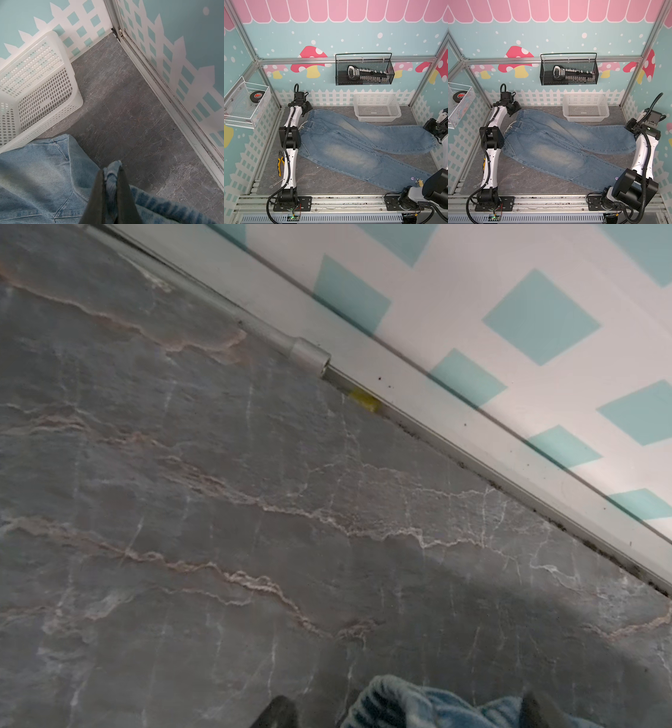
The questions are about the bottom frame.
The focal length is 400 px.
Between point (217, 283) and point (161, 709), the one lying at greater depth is point (217, 283).
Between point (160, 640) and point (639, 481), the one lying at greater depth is point (639, 481).
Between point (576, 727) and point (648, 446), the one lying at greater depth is point (648, 446).
